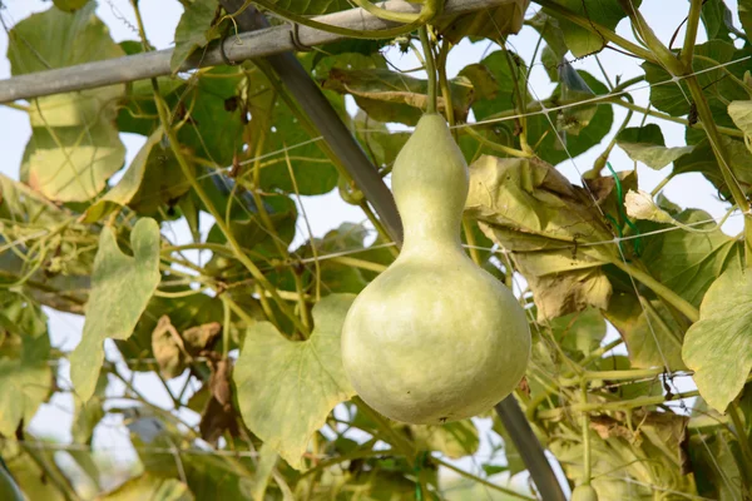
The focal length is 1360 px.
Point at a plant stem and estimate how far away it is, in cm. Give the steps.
Location: (585, 436)
Opposite edges: (583, 381), (587, 484)
Apparent size = √((587 − 583)² + (484 − 381)²) = 103 px
Actual size ≈ 11.3 cm
Distance = focal length × actual size / apparent size = 1360 × 11.3 / 103 = 149.2 cm
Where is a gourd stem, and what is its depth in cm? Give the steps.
Location: (429, 68)
Opposite edges: (424, 26), (434, 112)
Apparent size = √((434 − 424)² + (112 − 26)²) = 87 px
Actual size ≈ 7.0 cm
Distance = focal length × actual size / apparent size = 1360 × 7.0 / 87 = 109.4 cm
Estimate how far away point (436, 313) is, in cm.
100.4
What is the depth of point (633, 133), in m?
1.507
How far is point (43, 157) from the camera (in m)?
1.922
